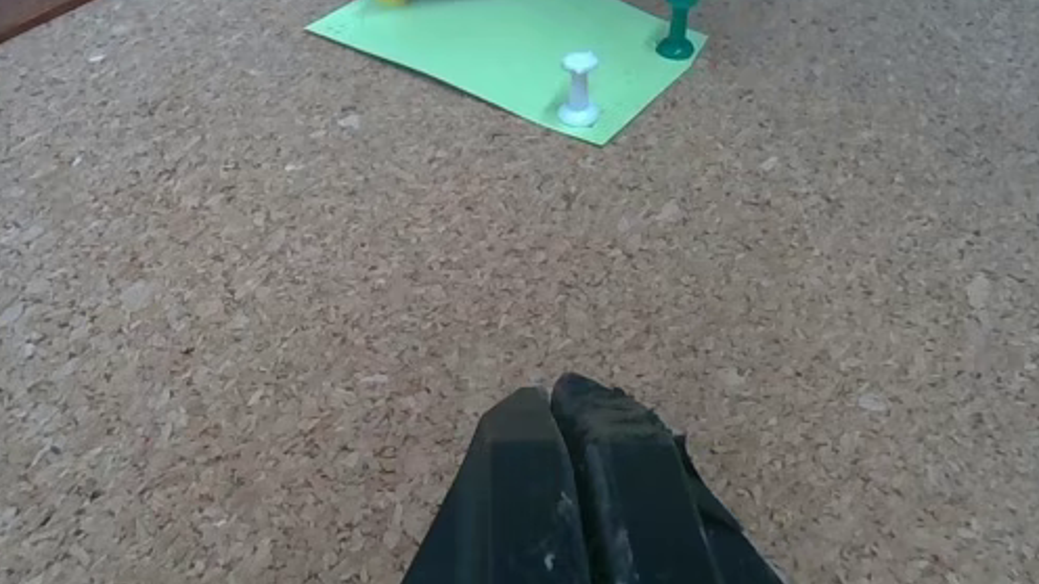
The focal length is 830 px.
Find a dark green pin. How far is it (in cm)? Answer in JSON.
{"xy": [677, 45], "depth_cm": 17.1}
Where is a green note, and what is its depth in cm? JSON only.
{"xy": [491, 32], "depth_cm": 17.7}
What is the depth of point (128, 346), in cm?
11.5
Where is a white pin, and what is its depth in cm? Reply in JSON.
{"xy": [579, 111], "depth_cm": 15.6}
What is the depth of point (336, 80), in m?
0.163
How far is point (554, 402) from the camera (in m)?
0.097
